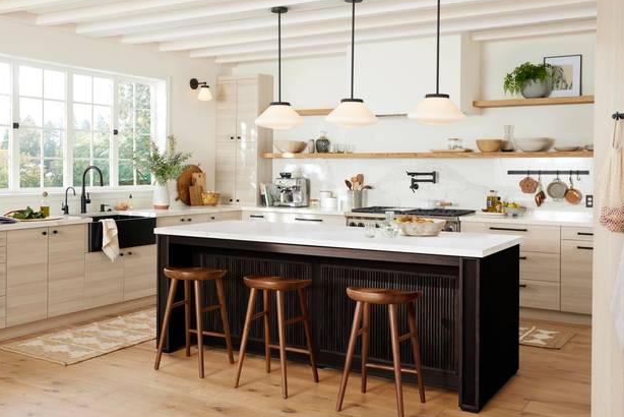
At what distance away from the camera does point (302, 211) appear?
773 cm

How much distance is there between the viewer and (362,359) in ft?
14.2

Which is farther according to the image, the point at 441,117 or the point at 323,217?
the point at 323,217

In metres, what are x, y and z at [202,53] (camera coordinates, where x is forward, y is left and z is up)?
(8.04, 1.24, 1.76)

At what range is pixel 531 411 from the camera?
4093mm

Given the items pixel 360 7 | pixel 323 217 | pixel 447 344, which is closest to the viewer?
pixel 447 344

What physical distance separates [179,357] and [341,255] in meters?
1.55

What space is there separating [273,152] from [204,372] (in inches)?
166

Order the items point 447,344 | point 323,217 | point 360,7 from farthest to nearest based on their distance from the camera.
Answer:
point 323,217, point 360,7, point 447,344

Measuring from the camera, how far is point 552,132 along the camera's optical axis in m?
6.99

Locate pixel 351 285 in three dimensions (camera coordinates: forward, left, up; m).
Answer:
(4.73, -0.26, -0.51)

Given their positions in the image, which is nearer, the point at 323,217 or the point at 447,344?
the point at 447,344

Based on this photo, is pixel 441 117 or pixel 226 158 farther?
pixel 226 158

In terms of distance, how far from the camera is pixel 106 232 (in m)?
6.28

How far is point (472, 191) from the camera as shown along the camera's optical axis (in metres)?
7.41

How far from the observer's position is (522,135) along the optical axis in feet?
23.4

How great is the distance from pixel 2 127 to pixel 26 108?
12.6 inches

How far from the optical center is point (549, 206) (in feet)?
23.0

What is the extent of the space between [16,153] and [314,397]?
151 inches

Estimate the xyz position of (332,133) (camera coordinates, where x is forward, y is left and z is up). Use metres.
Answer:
(8.23, -0.24, 0.87)

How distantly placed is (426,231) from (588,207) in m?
2.88

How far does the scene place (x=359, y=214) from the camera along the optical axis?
7202 millimetres

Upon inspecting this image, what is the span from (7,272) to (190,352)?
5.25 feet
